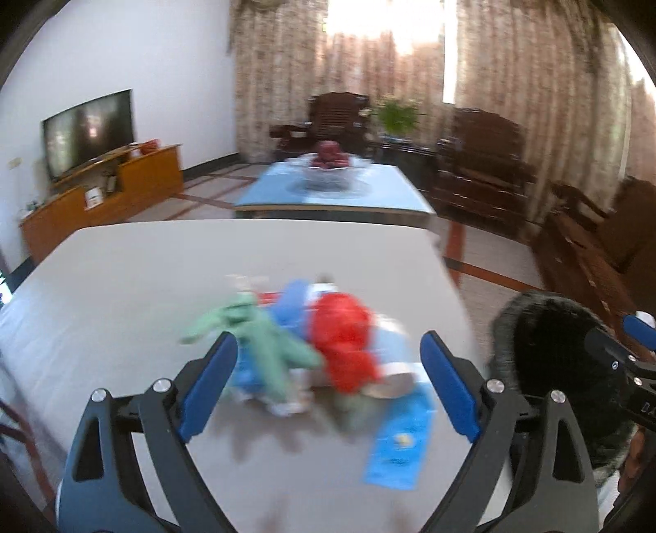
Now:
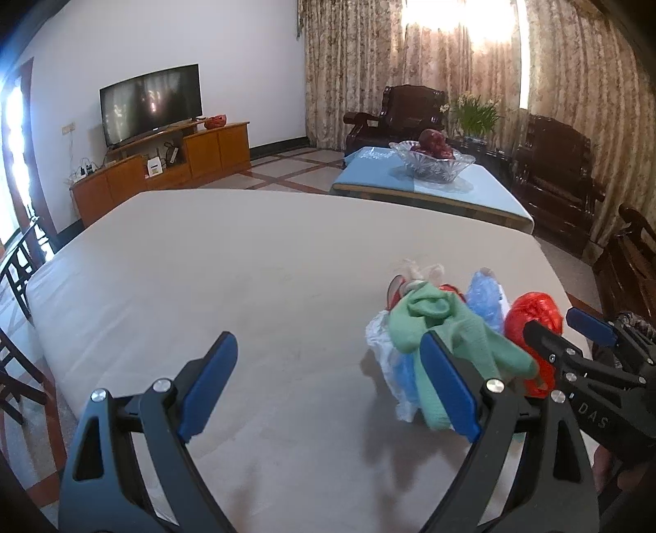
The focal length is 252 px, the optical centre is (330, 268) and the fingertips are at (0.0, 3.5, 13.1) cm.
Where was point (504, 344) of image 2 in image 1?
[285, 340]
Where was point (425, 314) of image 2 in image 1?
[229, 318]
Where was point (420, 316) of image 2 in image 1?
[227, 319]
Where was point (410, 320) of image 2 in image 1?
[217, 323]
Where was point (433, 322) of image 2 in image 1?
[233, 323]
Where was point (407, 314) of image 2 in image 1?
[218, 318]
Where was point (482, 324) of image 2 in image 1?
[264, 324]
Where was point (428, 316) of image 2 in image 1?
[231, 319]
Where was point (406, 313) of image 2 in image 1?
[216, 318]
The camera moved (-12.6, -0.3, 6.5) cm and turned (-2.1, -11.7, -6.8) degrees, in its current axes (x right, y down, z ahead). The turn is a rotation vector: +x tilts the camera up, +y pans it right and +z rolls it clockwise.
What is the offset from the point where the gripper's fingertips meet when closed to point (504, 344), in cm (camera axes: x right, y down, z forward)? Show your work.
In image 1: (285, 340)
Lens distortion: too large to triangulate
Depth ≈ 14.3 cm
Right of the camera ≈ 12.5 cm
Down from the camera ≈ 5.4 cm
Offset = (right, down, depth) - fingertips = (12.5, 5.4, 14.3) - (0.0, 3.5, 13.1) = (12.5, 1.9, 1.2) cm
Would closing now pinch that exact spot? no
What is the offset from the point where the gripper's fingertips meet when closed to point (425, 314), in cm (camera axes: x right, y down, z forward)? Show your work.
In image 1: (229, 318)
Lens distortion: too large to triangulate
Depth ≈ 17.7 cm
Right of the camera ≈ 7.1 cm
Down from the camera ≈ 3.4 cm
Offset = (right, down, depth) - fingertips = (7.1, 3.4, 17.7) - (0.0, 3.5, 13.1) = (7.1, -0.1, 4.6) cm
Would closing now pinch that exact spot? no
